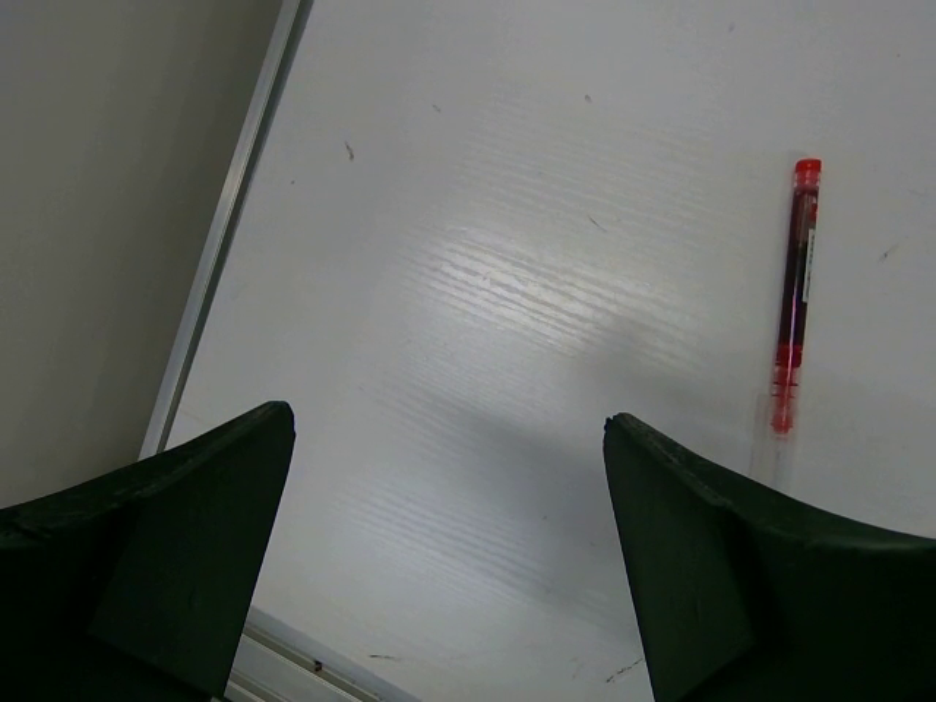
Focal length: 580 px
After a 0.17 m push forward along its pointing axis, is the end effector still shy of the red pen near column 793, row 293? Answer in JSON. Answer: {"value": false}
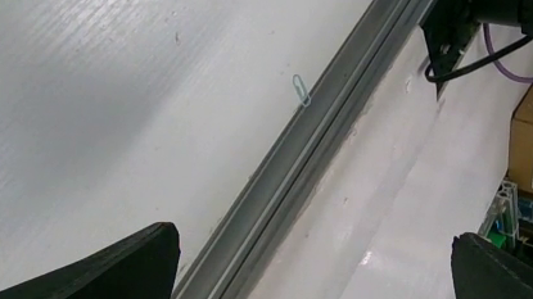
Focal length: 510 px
After a 0.33 m push forward along its pointing axis, is the end effector still shy of the small blue paper clip near column 302, row 90? Answer in JSON. Answer: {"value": false}
